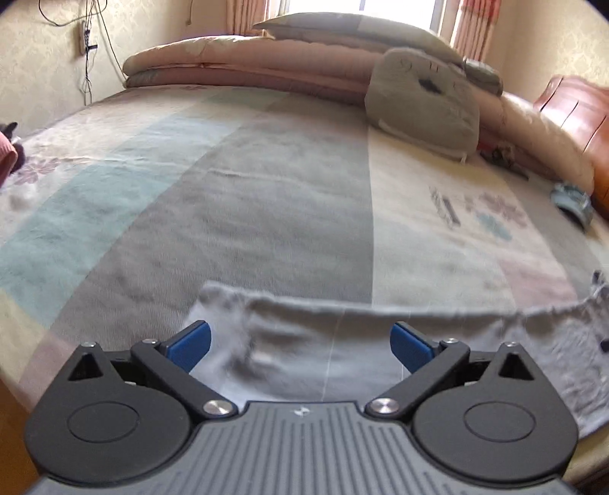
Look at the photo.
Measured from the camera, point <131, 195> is 0.282 meters away.
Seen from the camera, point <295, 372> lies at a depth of 0.162 meters.
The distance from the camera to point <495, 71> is 0.617 meters.
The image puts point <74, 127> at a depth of 0.467 meters.
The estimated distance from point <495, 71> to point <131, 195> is 1.049 meters.
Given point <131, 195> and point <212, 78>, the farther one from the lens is point <212, 78>.
